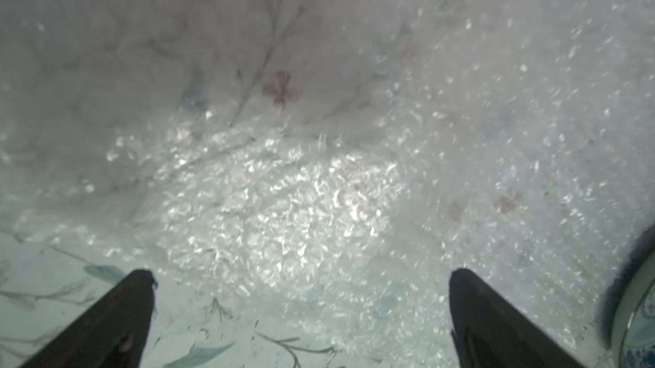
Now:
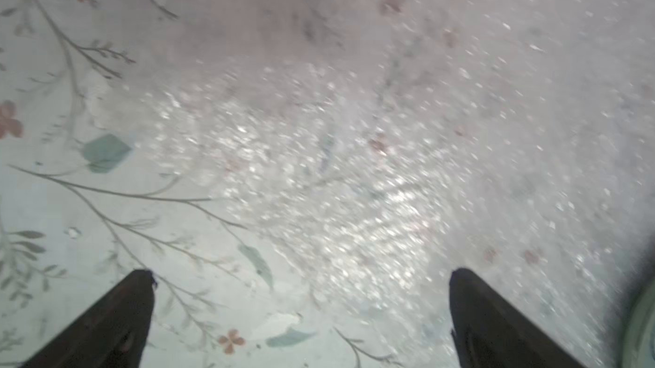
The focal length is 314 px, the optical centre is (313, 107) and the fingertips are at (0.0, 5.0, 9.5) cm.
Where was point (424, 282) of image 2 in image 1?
[370, 264]
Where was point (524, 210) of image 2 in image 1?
[500, 152]
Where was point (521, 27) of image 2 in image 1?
out of view
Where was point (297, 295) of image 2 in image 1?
[195, 308]
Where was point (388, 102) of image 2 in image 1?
[286, 26]
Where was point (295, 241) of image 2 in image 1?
[177, 252]
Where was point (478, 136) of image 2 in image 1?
[431, 64]
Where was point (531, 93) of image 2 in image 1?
out of view
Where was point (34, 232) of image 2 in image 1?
out of view
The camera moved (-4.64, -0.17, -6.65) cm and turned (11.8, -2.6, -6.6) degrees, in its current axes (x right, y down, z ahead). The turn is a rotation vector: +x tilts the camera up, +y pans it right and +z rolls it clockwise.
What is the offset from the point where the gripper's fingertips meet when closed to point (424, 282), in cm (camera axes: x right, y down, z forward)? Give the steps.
In image 1: (370, 264)
Lens distortion: small
Corrected for the turn = (370, 264) rotated by (-11.8, 2.6, 6.6) degrees = (369, 365)
Shift in y = 365 − 282 = 83 px
Pixels from centre = 365 − 107 = 258 px
Depth = (focal length × move down − pixels from centre × move ahead) ÷ shift = (314 × (-0.17) − 258 × (-6.65)) ÷ 83 = (-53.38 − (-1715.7)) ÷ 83 = 1662.32 ÷ 83 = 20.0 cm
Right of the camera ≈ 7.1 cm
Down from the camera ≈ 10.4 cm
Offset = (right, down, depth) − fingertips = (7.1, 10.4, 20.0) − (0.0, 5.0, 9.5) = (7.1, 5.4, 10.5) cm
Between the fingers? no
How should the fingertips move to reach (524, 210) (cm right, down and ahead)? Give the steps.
In image 1: (500, 152)
Lens distortion: small, but non-square pixels can throw off triangulation
Estimated depth ≈ 20.8 cm
Right of the camera ≈ 14.1 cm
Down from the camera ≈ 6.4 cm
Offset = (right, down, depth) − fingertips = (14.1, 6.4, 20.8) − (0.0, 5.0, 9.5) = (14.1, 1.4, 11.3) cm
Between the fingers? no
